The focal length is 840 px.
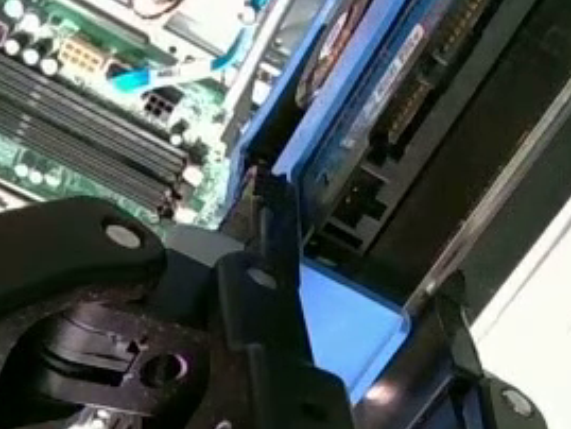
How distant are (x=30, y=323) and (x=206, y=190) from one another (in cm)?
32.6

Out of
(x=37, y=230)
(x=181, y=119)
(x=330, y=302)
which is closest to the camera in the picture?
(x=37, y=230)

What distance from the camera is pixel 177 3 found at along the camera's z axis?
0.386m

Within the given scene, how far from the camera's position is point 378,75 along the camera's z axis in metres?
0.141

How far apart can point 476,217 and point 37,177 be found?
0.313m

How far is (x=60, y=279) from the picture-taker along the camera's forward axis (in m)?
0.095

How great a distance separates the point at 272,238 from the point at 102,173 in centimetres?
29.5

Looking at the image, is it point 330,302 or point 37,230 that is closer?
point 37,230

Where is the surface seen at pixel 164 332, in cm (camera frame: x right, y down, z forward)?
(-1.6, 1.6, 11.1)

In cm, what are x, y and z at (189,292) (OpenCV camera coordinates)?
(-1.3, 1.1, 11.8)

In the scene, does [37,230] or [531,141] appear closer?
[37,230]

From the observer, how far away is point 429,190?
0.455 feet

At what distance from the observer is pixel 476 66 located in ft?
0.438

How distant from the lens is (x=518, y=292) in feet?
1.511

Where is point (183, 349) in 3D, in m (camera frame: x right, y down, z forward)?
(-0.014, 0.018, 0.113)

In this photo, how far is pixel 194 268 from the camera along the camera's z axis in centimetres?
12.2

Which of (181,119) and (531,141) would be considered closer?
(531,141)

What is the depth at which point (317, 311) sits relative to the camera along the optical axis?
0.138 metres

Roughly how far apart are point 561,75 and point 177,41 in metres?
0.290

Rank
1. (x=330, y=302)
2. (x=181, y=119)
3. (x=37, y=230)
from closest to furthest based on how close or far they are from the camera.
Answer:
(x=37, y=230)
(x=330, y=302)
(x=181, y=119)

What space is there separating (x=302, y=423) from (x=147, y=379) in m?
0.034

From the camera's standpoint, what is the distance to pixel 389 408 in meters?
0.139
